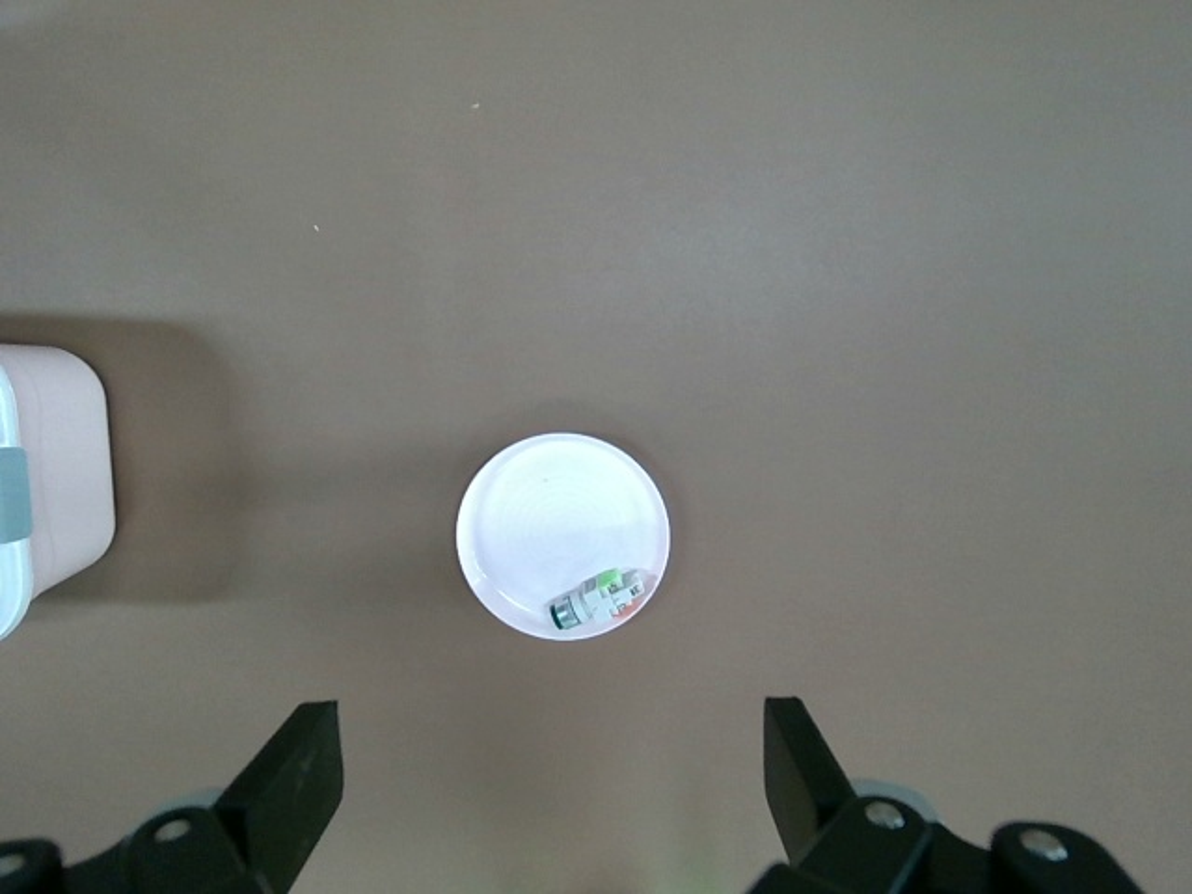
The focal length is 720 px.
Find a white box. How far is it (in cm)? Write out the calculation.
Pixel: (47, 477)
Edges: (57, 349), (57, 583)
Span in the image = 583 - 349 = 234 px
Physical span ≈ 18.9 cm
Distance from the camera = focal length × physical span / span in the image = 720 × 18.9 / 234 = 58.2 cm
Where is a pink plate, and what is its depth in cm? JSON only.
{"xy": [557, 514], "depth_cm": 63.4}
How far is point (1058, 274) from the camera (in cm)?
59.7
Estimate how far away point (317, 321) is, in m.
0.614
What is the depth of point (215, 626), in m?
0.658
